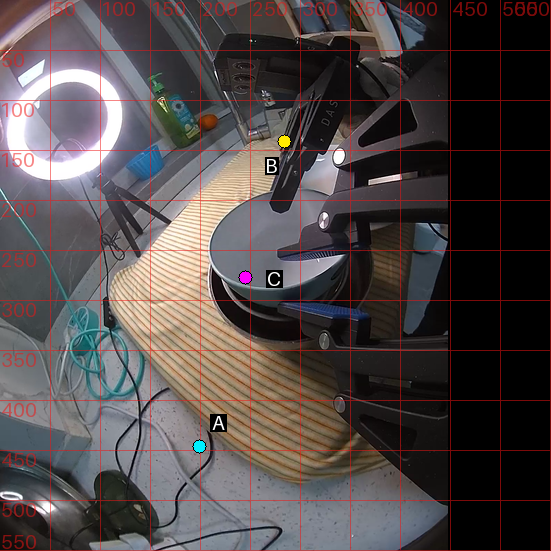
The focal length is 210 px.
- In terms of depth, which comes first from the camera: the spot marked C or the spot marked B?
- the spot marked C
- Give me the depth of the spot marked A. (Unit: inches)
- 7 inches
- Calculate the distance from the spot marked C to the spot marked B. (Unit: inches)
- 6 inches
